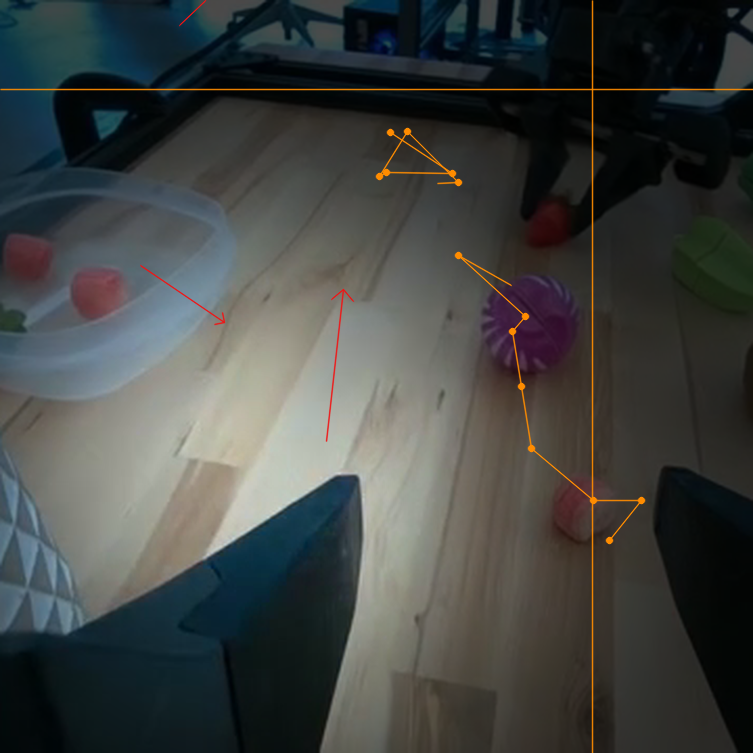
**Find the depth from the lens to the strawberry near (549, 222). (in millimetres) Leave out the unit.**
491

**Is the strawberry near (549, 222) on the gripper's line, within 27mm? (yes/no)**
no

